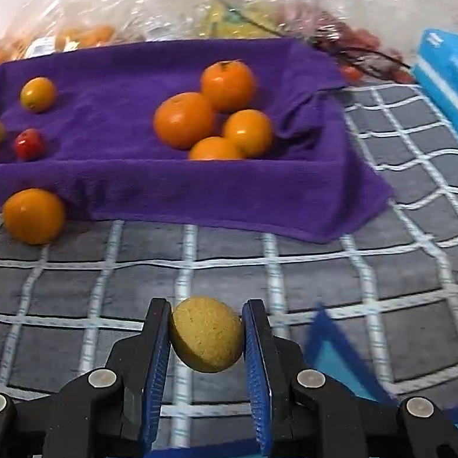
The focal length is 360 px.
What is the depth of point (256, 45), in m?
0.316
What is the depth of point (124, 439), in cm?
6.3
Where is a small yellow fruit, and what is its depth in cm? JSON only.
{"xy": [207, 336], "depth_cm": 10.1}
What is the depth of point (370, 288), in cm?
15.3
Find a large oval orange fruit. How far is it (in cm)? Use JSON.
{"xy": [227, 82], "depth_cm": 25.7}
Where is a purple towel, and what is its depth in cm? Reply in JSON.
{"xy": [312, 191], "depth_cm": 17.8}
